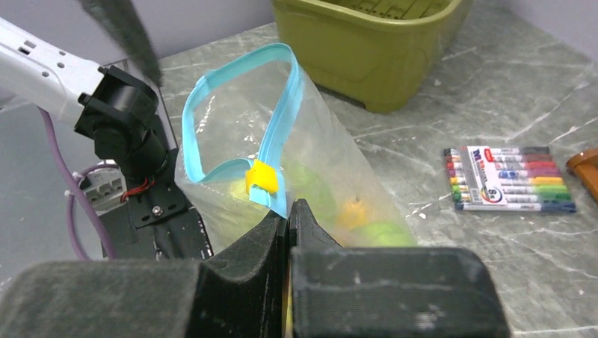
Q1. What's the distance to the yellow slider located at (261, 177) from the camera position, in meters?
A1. 0.125 meters

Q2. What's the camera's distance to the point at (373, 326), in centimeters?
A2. 3.0 centimeters

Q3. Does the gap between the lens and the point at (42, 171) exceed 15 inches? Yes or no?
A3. yes

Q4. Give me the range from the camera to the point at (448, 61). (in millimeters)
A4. 571 millimeters

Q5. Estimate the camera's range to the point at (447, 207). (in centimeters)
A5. 41.0 centimeters

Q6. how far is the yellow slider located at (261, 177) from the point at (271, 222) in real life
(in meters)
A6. 0.020 meters

